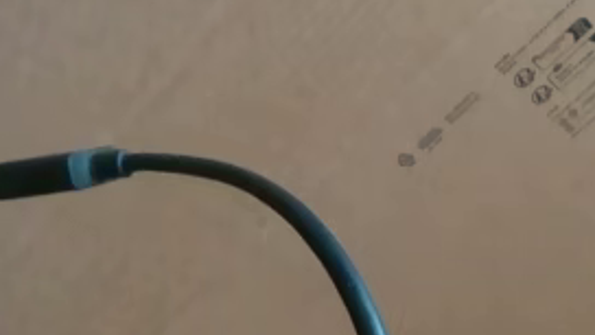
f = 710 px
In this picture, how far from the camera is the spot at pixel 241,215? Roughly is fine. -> 20 inches
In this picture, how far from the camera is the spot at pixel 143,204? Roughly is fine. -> 19 inches
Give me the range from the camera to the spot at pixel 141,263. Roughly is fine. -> 21 inches
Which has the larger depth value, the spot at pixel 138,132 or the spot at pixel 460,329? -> the spot at pixel 460,329
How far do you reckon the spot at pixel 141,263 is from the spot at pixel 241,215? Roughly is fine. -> 3 inches
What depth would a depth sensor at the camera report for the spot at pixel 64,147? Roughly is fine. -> 18 inches
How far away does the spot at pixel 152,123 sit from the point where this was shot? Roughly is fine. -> 18 inches
